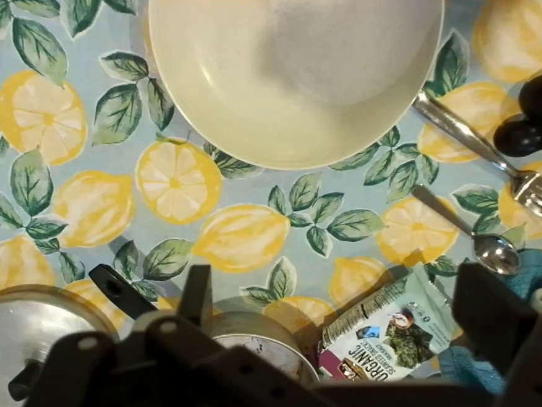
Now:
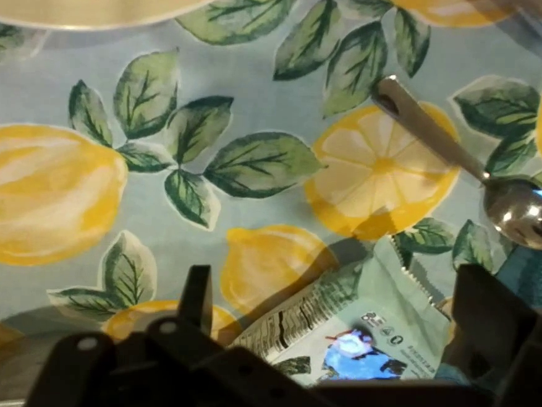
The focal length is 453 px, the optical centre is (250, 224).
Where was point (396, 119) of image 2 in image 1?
[423, 204]
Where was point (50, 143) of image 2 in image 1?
[257, 212]
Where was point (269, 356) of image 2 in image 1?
[358, 323]
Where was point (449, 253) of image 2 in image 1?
[456, 276]
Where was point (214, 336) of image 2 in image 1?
[321, 320]
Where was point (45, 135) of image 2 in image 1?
[256, 209]
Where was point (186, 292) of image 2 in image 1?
on the gripper
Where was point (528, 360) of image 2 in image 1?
on the gripper
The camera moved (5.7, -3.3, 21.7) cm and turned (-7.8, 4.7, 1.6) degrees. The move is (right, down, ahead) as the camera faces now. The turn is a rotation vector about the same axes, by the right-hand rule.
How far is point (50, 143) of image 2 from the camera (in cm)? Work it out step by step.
In image 1: (257, 212)
Lens distortion: small
Without the rotation = (257, 212) rotated by (7.8, -4.7, -1.6) degrees = (218, 150)
Disparity in x = 218 - 50 = 168 px
Pixels from centre = 218 - 250 = -32 px
Depth = (focal length * move right - pixels from centre * move ahead) / disparity = (453 * 5.7 - (-32) * 21.7) / 168 = (2582.1 - (-694.4)) / 168 = 3276.5 / 168 = 19.5 cm
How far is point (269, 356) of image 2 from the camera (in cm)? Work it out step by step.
In image 1: (358, 323)
Lens distortion: small
Without the rotation = (358, 323) rotated by (7.8, -4.7, -1.6) degrees = (319, 256)
Disparity in y = 256 - 356 = -100 px
Pixels from centre = 256 - 224 = 32 px
Depth = (focal length * move down - pixels from centre * move ahead) / disparity = (453 * (-3.3) - 32 * 21.7) / (-100) = (-1494.9 - 694.4) / (-100) = -2189.3 / (-100) = 21.9 cm
